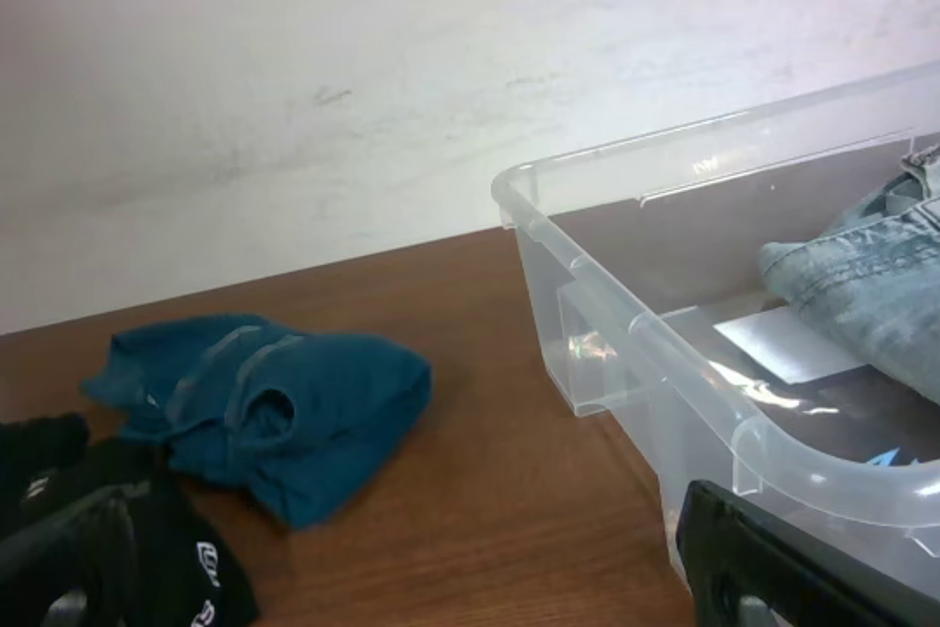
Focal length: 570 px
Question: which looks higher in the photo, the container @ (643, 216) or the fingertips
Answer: the container @ (643, 216)

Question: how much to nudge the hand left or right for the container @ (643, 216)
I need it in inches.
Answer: right by 6.0 inches

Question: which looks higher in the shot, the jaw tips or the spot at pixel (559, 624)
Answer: the jaw tips

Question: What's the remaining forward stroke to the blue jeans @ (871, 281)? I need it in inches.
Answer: approximately 8.7 inches

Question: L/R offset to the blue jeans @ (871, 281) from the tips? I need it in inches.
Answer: right by 10.2 inches

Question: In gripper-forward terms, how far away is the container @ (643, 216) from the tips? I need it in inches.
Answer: approximately 11.4 inches

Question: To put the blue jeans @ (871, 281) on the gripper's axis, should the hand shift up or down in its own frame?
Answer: down

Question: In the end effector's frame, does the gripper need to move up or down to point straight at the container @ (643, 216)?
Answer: down

